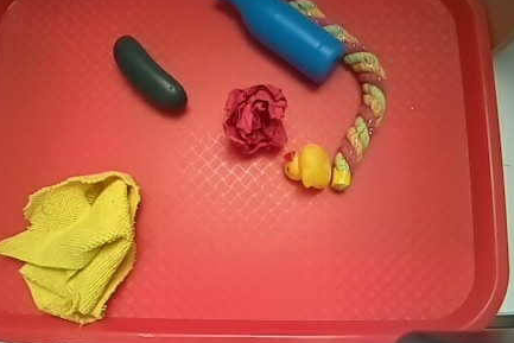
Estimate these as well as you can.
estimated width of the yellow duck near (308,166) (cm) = 3.2
